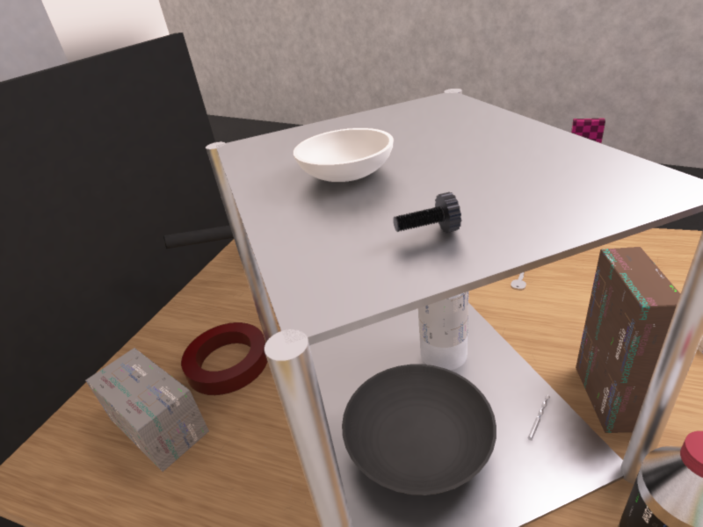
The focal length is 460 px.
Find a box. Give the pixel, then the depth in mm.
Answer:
[149,407], 495 mm

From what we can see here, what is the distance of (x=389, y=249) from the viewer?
0.274 metres

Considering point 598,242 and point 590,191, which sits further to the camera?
point 590,191

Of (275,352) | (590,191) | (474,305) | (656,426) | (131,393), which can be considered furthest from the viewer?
(474,305)

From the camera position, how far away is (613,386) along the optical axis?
1.491ft

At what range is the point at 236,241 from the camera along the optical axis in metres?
0.544

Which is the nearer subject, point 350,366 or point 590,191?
point 590,191

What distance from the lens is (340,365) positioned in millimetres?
605

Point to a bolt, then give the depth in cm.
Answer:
[439,213], 27.4 cm

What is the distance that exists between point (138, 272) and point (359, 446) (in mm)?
570

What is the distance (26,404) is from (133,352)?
24.6cm

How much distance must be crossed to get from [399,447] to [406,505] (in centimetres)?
6.0

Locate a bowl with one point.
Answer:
[419, 429]

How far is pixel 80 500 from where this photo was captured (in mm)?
496

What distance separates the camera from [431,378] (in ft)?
1.765

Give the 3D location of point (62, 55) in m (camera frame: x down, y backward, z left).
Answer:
(-0.524, -1.154, 0.728)

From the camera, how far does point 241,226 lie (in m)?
0.532

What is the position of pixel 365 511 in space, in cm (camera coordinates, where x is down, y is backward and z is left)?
(24.0, -44.2, -1.3)

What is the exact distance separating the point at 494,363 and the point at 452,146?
30.2 centimetres

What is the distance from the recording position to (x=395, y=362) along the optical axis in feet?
1.961
